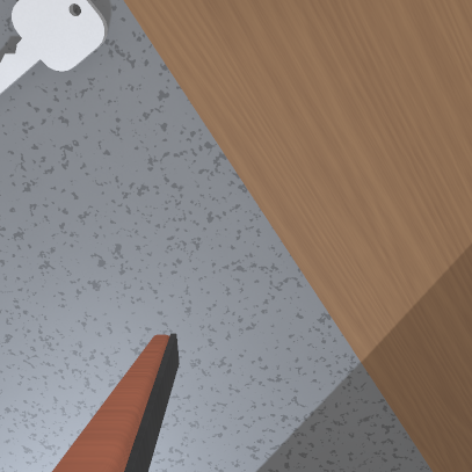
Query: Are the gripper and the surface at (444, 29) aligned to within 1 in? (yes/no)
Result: No.
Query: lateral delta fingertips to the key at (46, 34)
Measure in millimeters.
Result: 92 mm to the left, more or less.
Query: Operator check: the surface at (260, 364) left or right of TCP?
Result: Easy: left.
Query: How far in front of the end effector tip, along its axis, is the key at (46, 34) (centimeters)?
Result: I'd say 10.8 cm.
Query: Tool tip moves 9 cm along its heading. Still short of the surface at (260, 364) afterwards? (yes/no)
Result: Yes.
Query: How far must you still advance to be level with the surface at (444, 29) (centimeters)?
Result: I'd say 11.0 cm.
